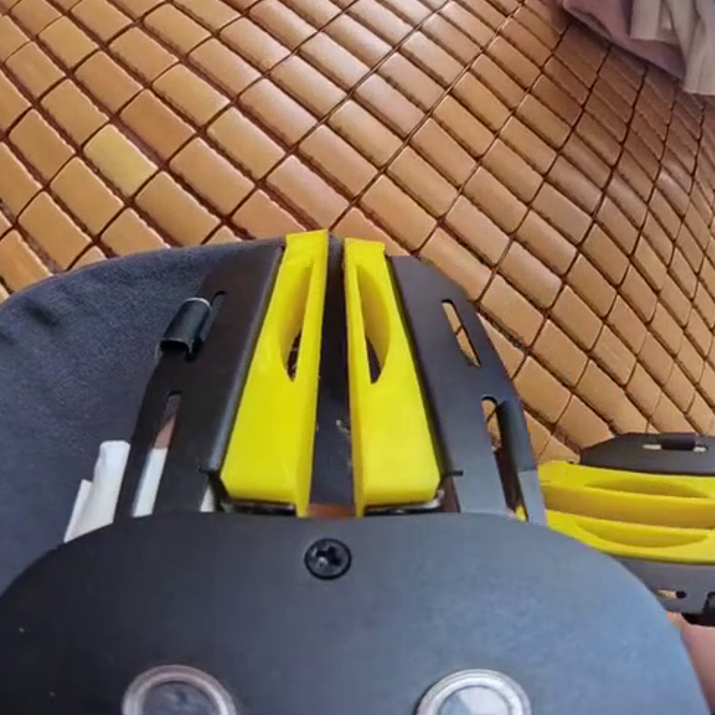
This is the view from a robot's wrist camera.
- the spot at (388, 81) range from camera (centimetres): 18.0
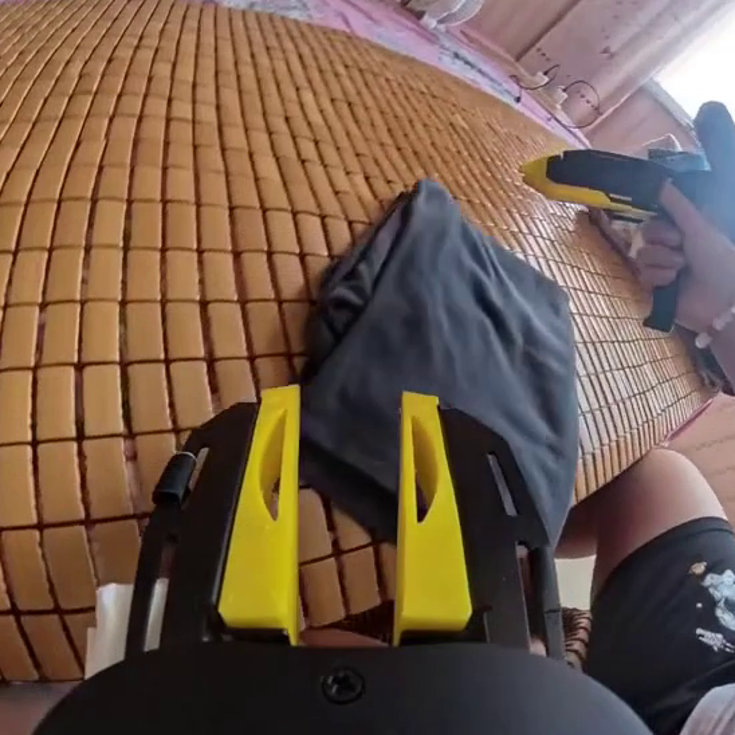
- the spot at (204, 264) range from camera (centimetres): 22.3
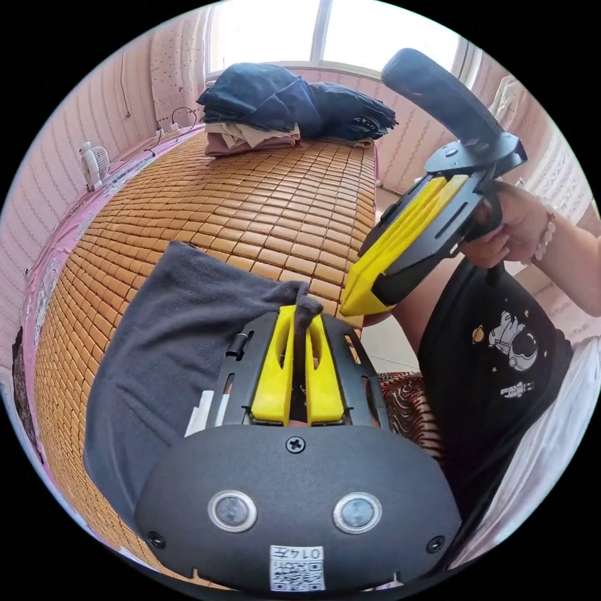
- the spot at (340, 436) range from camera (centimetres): 4.6
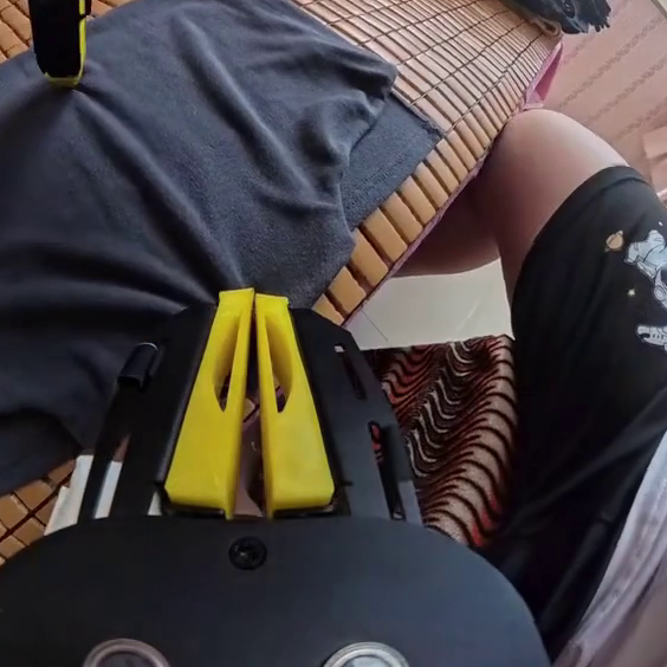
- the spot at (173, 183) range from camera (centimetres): 16.9
